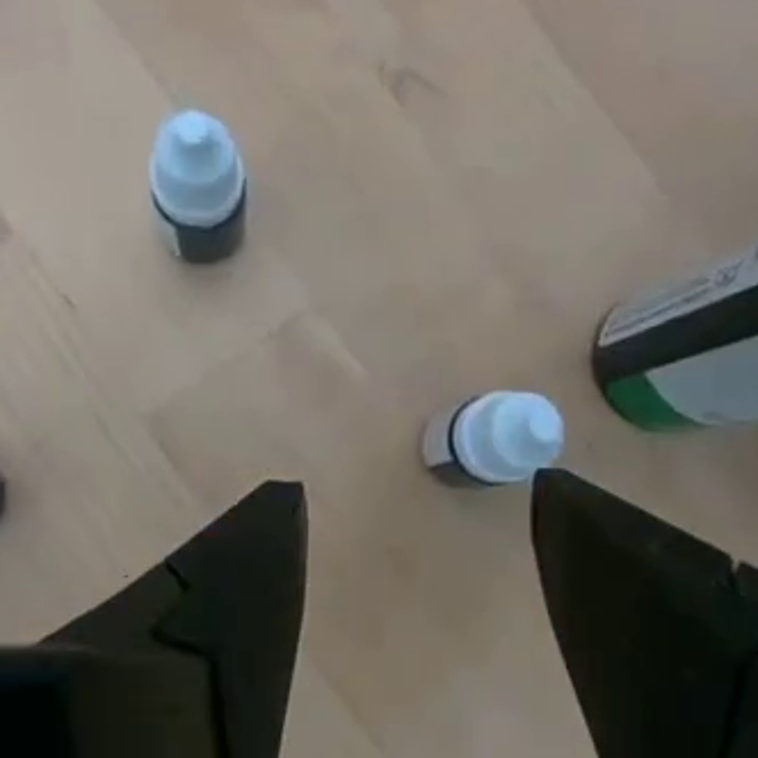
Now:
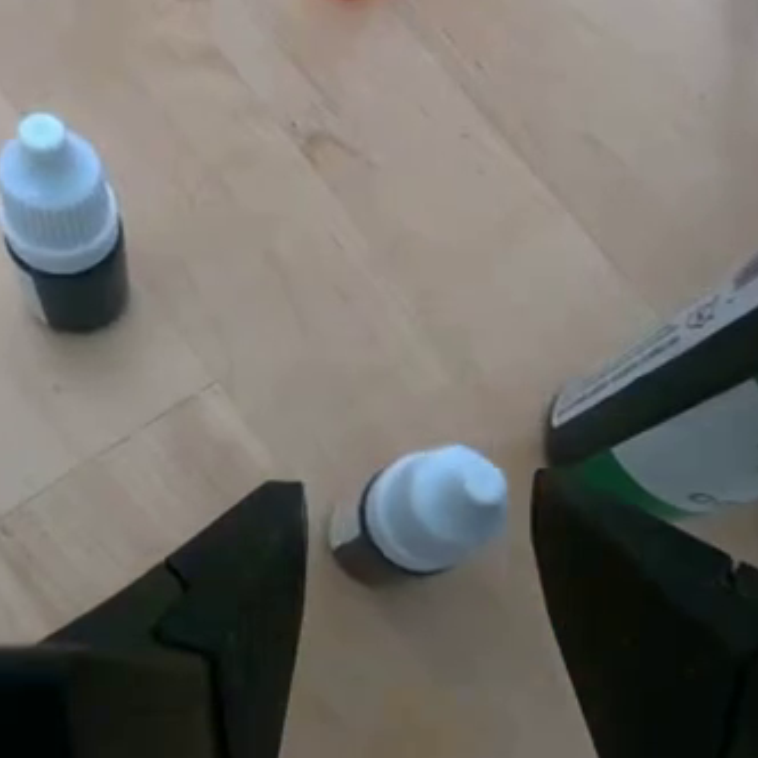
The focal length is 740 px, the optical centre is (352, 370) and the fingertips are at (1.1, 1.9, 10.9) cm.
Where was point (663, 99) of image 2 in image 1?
[738, 22]
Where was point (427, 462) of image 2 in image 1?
[501, 403]
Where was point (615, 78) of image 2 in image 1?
[691, 1]
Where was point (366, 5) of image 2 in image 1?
out of view
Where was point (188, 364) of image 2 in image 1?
[293, 289]
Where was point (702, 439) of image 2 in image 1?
[719, 375]
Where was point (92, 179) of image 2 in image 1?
[228, 161]
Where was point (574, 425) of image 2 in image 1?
[617, 349]
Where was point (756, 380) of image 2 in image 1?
out of view
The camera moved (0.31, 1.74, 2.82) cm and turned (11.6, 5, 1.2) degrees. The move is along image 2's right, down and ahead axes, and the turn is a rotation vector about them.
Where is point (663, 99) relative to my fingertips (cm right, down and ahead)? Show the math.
In image 1: (738, 22)
Lens distortion: small
Without the rotation = (738, 22) rotated by (-11.6, -5, -1.2) degrees = (631, 194)
Disparity in y = 194 - 99 = 95 px
Pixels from centre = 194 - 370 = -176 px
Depth = (focal length * move down - pixels from centre * move ahead) / disparity = (740 * 1.74 - (-176) * 2.82) / 95 = (1287.6 - (-496.32)) / 95 = 1783.92 / 95 = 18.8 cm
Right of the camera ≈ 8.0 cm
Down from the camera ≈ -7.0 cm
Offset = (right, down, depth) - fingertips = (8.0, -7.0, 18.8) - (1.1, 1.9, 10.9) = (6.9, -8.9, 7.9) cm
Between the fingers? no
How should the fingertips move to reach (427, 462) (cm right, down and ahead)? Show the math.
In image 1: (501, 403)
Lens distortion: small
Without the rotation = (501, 403) rotated by (-11.6, -5, -1.2) degrees = (440, 553)
Disparity in y = 553 - 462 = 91 px
Pixels from centre = 553 - 370 = 183 px
Depth = (focal length * move down - pixels from centre * move ahead) / disparity = (740 * 1.74 - 183 * 2.82) / 91 = (1287.6 - 516.06) / 91 = 771.54 / 91 = 8.5 cm
Right of the camera = (x - centre x) * depth / focal length = (427 - 352) * 8.5 / 740 = 0.9 cm
Down from the camera = (y - centre y) * depth / focal length = (462 - 370) * 8.5 / 740 = 1.1 cm
Offset = (right, down, depth) - fingertips = (0.9, 1.1, 8.5) - (1.1, 1.9, 10.9) = (-0.2, -0.8, -2.4) cm
Between the fingers? maybe
